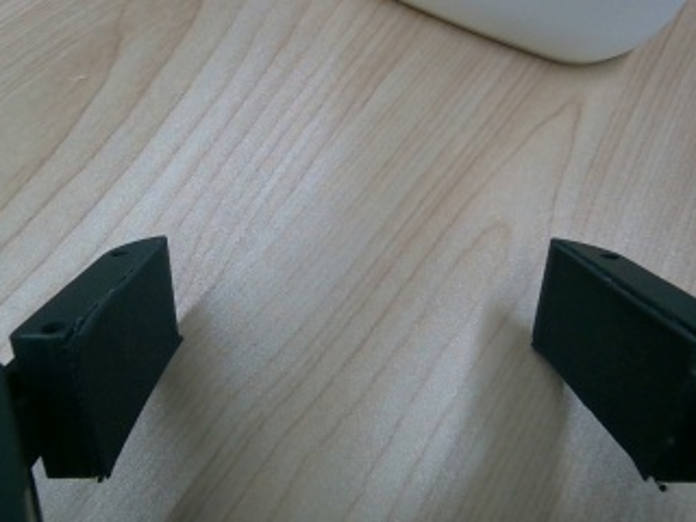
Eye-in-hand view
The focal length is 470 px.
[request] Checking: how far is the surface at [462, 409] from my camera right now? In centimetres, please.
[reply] Maybe 9.7cm.
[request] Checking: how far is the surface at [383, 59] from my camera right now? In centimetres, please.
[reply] Maybe 14.0cm.
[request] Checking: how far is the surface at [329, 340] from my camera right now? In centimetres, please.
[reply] Maybe 10.2cm.
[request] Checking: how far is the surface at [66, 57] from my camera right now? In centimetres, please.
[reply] Maybe 13.5cm.
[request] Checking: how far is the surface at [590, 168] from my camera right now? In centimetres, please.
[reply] Maybe 12.6cm.
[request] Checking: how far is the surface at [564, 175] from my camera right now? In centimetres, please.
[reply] Maybe 12.5cm.
